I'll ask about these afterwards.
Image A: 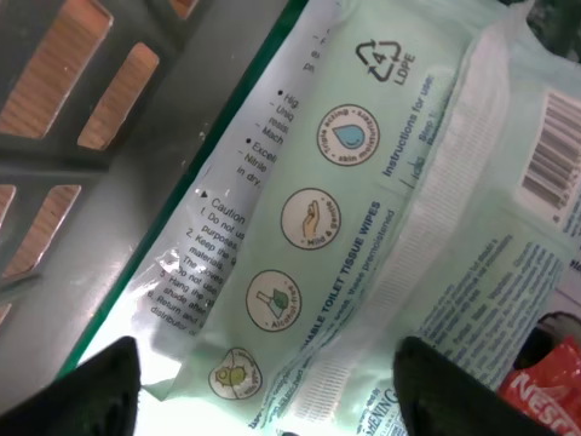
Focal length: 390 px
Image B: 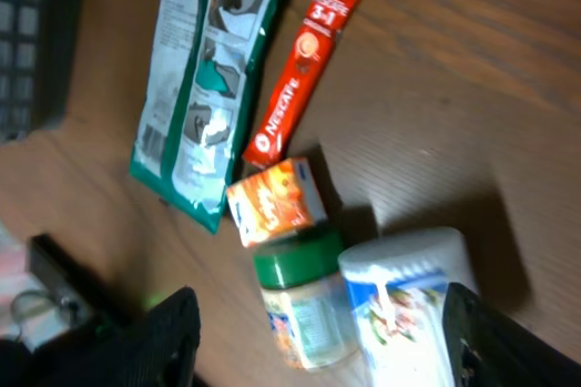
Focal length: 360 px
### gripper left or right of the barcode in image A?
left

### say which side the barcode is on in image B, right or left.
left

